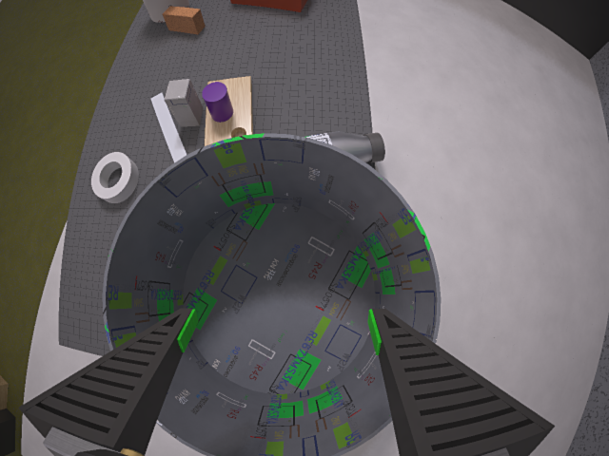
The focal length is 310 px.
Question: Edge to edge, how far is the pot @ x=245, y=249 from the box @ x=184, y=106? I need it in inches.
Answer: 4.5

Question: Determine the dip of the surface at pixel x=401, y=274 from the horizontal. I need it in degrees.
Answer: 90

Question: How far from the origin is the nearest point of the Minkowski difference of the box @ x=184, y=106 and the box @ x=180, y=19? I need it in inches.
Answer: 5.3

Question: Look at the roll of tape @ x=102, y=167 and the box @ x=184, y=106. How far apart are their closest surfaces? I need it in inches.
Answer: 2.7

